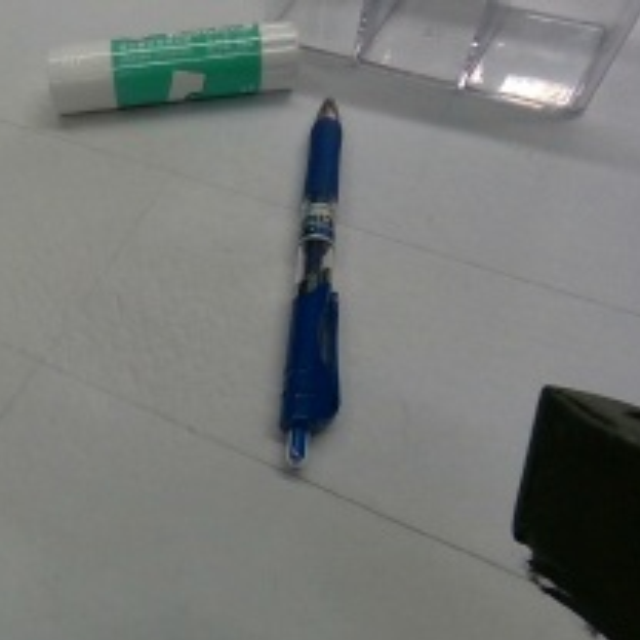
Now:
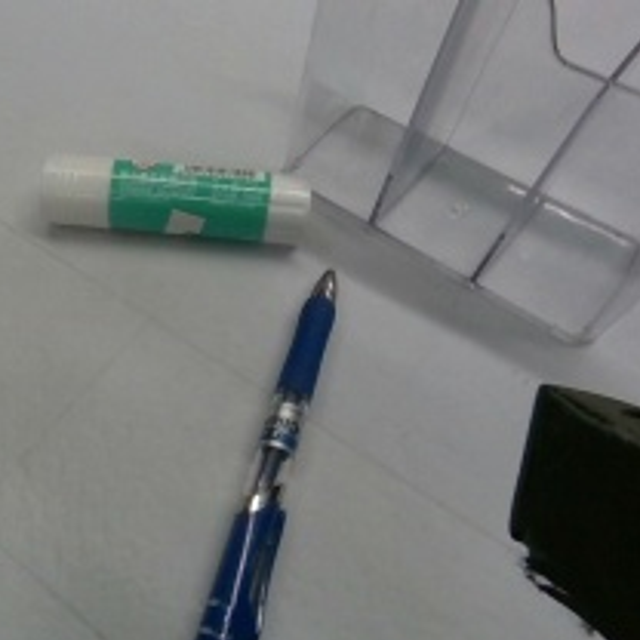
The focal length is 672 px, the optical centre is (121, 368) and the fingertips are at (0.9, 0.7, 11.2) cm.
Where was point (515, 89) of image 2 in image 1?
out of view
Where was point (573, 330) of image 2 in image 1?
[560, 107]
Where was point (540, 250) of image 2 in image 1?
[515, 50]
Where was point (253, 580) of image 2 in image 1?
[323, 345]
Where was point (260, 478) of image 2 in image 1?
[308, 266]
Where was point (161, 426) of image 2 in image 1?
[204, 253]
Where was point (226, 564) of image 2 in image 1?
[294, 340]
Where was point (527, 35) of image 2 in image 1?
out of view
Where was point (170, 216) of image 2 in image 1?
[173, 80]
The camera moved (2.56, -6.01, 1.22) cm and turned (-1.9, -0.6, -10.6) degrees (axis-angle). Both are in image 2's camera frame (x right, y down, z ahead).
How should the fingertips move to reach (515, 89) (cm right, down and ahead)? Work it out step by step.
In image 1: out of view, so can't triangulate
Estimated depth ≈ 19.7 cm
Right of the camera ≈ 11.7 cm
Down from the camera ≈ -8.3 cm
From the fingertips = (right, down, depth) − fingertips = (11.7, -8.3, 19.7) − (0.9, 0.7, 11.2) = (10.8, -9.0, 8.5) cm
Between the fingers? no
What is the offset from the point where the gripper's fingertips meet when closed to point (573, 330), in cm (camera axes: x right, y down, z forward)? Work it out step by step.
In image 1: (560, 107)
Lens distortion: small
With the camera's turn undone = (560, 107) rotated by (1.9, 0.6, 10.6) degrees = (619, 167)
Disparity in y = 167 − 330 = -163 px
Pixels from centre = 167 − 368 = -201 px
Depth = (focal length × move down − pixels from centre × move ahead) / disparity = (672 × (-6.01) − (-201) × 1.22) / (-163) = (-4038.72 − (-245.22)) / (-163) = -3793.5 / (-163) = 23.3 cm
Right of the camera ≈ 15.9 cm
Down from the camera ≈ -1.3 cm
From the fingertips = (right, down, depth) − fingertips = (15.9, -1.3, 23.3) − (0.9, 0.7, 11.2) = (15.0, -2.0, 12.1) cm
Between the fingers? no
